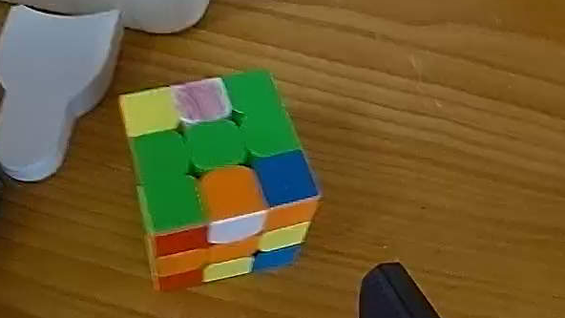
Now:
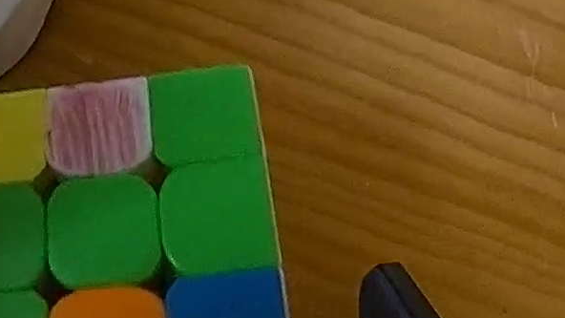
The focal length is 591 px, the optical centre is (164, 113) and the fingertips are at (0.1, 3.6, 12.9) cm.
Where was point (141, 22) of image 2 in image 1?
[171, 71]
